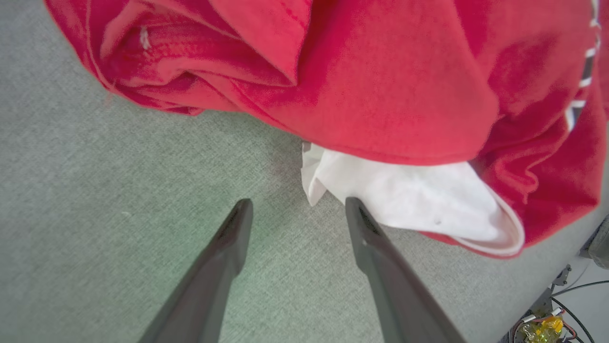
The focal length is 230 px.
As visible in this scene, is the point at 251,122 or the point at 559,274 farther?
the point at 559,274

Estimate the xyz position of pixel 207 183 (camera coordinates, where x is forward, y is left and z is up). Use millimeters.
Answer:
(136, 56, -10)

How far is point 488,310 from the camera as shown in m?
0.182

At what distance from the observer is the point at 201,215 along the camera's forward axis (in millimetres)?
136

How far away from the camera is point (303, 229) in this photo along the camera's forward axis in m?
0.145

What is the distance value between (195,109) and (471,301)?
23.9 cm

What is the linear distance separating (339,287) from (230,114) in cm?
13.0

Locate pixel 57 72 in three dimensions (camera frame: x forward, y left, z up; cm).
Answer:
(12.8, 14.3, 5.4)

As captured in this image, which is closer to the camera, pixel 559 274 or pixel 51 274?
pixel 51 274

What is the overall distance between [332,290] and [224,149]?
0.113 meters

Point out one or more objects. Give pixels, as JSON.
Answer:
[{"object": "white sleeve", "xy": [409, 195]}]

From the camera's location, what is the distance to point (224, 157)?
13.7 cm

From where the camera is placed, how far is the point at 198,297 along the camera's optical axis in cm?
6.1

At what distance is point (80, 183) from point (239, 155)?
0.091 metres

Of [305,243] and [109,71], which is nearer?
[109,71]

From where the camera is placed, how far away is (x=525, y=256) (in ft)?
0.600

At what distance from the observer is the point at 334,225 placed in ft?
0.486

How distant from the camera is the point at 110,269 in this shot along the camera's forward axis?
132mm
